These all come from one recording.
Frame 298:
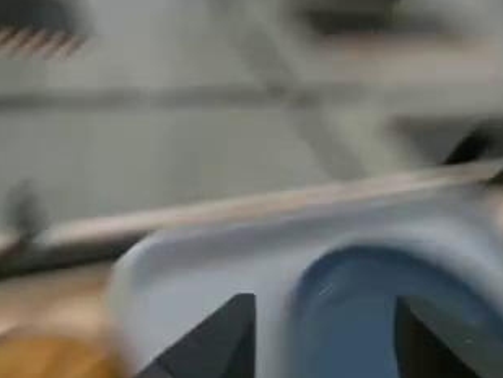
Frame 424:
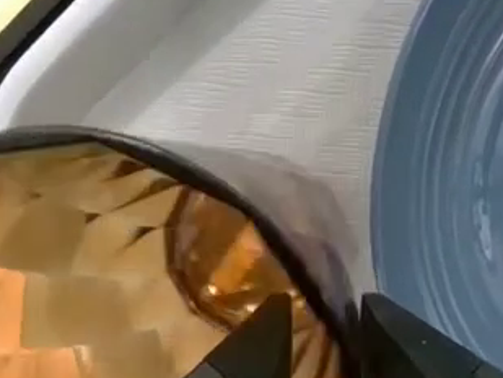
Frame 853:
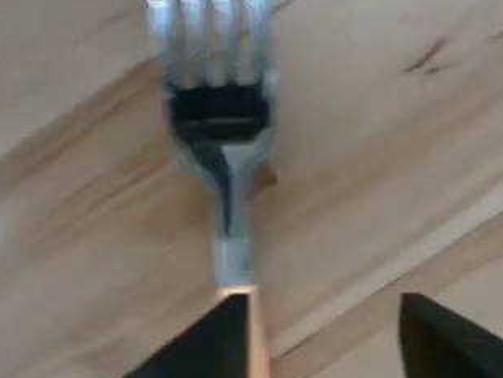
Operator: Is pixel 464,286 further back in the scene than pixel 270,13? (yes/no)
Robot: Yes
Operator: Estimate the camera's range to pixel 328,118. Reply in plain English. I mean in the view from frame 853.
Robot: 0.14 m.
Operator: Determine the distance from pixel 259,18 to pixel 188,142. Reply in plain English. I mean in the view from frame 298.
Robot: approx 1.16 m
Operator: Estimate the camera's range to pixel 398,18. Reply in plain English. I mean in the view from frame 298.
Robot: 3.38 m, roughly.
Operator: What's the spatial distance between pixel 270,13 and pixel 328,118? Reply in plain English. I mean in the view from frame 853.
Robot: It's about 0.03 m.
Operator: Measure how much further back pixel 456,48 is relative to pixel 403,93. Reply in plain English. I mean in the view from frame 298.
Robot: About 0.60 m further away.
